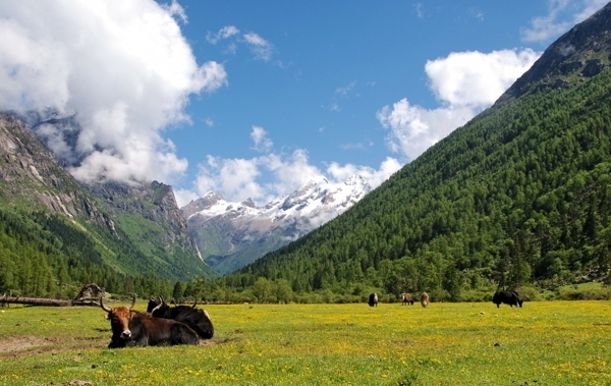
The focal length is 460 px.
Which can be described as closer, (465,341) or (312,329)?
(465,341)

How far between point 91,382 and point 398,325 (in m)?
29.8

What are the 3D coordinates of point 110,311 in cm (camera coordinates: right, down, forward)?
(-1039, 629, 2430)

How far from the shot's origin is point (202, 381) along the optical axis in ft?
48.6

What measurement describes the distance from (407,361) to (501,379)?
4.53 metres

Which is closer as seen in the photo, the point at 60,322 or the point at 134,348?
the point at 134,348

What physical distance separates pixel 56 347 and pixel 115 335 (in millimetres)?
4349

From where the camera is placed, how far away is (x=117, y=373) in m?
16.2

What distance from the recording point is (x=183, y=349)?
24.0m

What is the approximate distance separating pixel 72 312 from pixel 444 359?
55.6m

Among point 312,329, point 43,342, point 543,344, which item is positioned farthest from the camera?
point 312,329

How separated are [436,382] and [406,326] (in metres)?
24.8

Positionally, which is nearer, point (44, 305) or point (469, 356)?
point (469, 356)

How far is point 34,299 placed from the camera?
7275 centimetres

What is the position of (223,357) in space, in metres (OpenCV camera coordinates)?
(-3.72, 7.48, 20.67)

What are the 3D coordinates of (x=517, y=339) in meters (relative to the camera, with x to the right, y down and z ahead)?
(12.59, 8.69, 27.03)

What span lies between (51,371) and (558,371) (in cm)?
1860

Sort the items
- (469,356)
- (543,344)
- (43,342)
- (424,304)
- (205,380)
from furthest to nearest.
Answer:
1. (424,304)
2. (43,342)
3. (543,344)
4. (469,356)
5. (205,380)

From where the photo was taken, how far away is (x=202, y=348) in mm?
24625

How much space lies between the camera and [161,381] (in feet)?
48.0

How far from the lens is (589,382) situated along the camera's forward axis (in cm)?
1423

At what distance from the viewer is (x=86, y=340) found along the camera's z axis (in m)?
29.4

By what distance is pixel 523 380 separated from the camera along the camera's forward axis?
15344 mm
